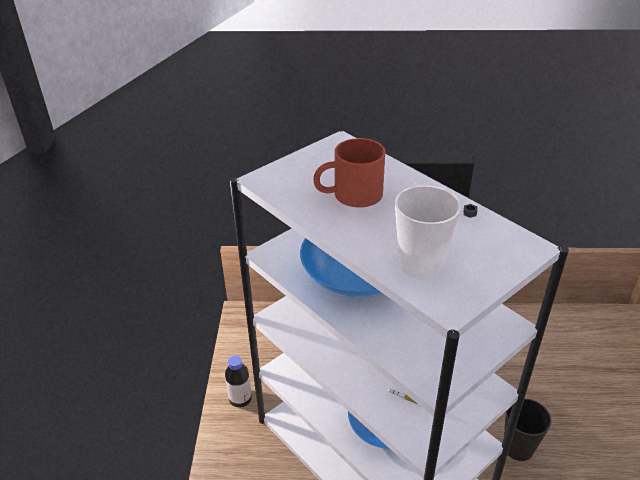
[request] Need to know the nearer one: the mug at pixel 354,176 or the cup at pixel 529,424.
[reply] The mug is the nearer one.
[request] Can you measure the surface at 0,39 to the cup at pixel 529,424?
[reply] About 3.37 m apart.
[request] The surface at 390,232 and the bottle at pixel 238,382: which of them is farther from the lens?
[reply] The bottle at pixel 238,382 is deeper.
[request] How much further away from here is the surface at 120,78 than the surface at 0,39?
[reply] 1.12 m behind.
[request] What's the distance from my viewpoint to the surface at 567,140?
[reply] The depth is 3.98 m.
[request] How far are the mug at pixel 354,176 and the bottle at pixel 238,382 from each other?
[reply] About 0.67 m, straight-line.
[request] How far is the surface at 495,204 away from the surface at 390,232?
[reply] My estimate is 2.68 m.
